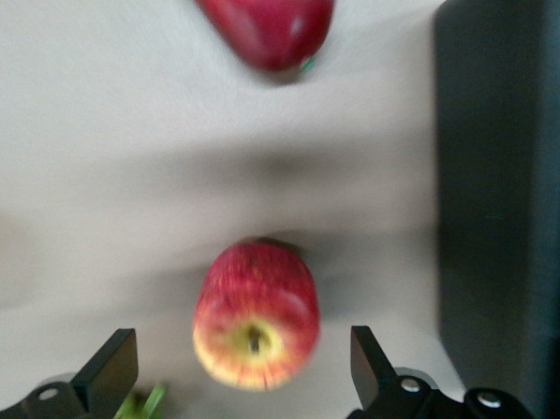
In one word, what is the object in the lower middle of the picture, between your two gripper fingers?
Apple
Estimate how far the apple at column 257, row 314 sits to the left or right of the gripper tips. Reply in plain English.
Approximately 0.5 cm right.
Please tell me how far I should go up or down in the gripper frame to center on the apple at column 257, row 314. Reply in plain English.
Offset is 0.7 cm up.
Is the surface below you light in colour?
Yes, it's whitish.
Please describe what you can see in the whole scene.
A red apple with a yellow end sits on a pale surface near your black gripper fingers, and another smooth red object is partly cut off at the top. A large dark, box-like object stands along the right side. Something bright green peeks up at the bottom, beside your left finger.
